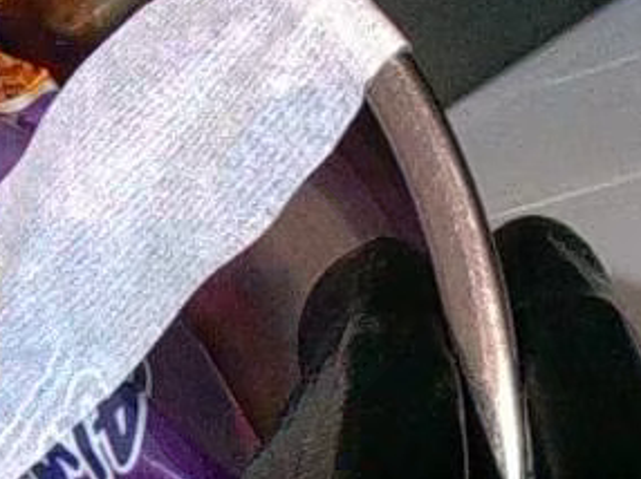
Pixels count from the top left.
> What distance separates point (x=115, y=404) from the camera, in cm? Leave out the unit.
10.2
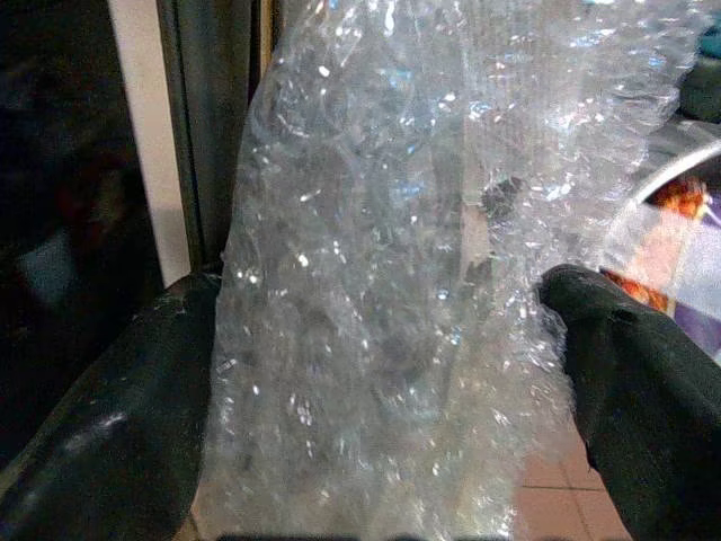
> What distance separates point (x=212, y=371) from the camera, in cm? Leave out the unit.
7.7
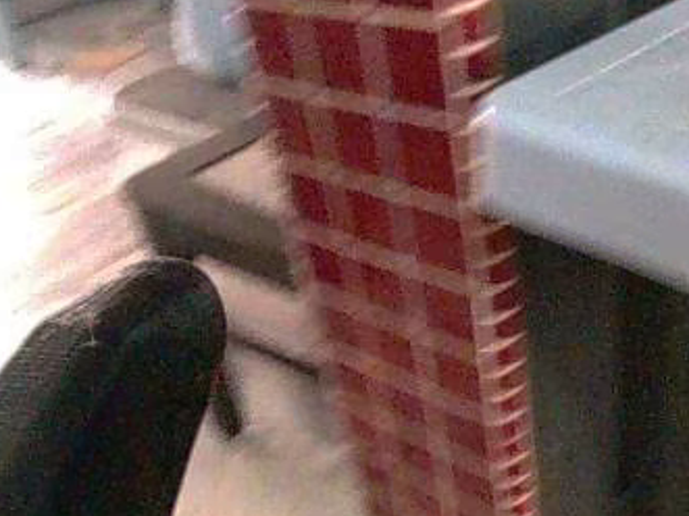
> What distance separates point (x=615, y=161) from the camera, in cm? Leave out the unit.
28.9
